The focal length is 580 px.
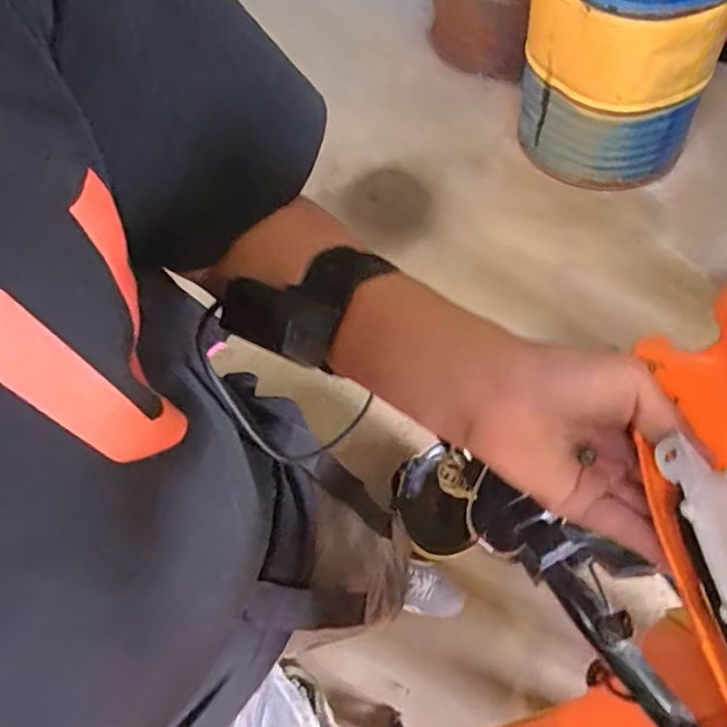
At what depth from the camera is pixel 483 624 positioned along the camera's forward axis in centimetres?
122.8

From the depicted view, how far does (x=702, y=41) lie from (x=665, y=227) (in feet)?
1.734

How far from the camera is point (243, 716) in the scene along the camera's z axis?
2.043ft

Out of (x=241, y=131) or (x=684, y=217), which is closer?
(x=241, y=131)

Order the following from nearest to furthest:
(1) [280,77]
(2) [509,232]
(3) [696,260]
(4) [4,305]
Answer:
(4) [4,305]
(1) [280,77]
(3) [696,260]
(2) [509,232]

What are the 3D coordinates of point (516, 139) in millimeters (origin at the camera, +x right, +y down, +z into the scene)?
(522, -758, 1858)

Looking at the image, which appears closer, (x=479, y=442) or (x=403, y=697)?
(x=479, y=442)

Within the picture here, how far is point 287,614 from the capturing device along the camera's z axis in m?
0.491

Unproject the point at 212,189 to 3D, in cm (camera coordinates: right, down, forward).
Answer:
(-9.7, -11.7, 40.2)

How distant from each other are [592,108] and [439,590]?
1.304 meters

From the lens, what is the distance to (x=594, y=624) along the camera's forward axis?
13.38 inches

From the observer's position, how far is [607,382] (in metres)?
0.265

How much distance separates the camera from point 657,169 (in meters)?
1.626

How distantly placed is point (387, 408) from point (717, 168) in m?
1.332

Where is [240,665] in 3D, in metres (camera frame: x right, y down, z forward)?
(-0.090, 0.235, 0.478)

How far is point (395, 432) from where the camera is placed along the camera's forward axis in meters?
1.455

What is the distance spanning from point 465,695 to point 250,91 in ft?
3.929

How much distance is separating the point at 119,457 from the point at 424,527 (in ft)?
3.553

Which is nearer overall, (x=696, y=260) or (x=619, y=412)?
(x=619, y=412)

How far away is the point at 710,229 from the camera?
160.0 centimetres

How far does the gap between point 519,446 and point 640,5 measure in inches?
55.92

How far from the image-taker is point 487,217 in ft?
6.426

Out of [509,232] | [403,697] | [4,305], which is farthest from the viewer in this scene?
[509,232]
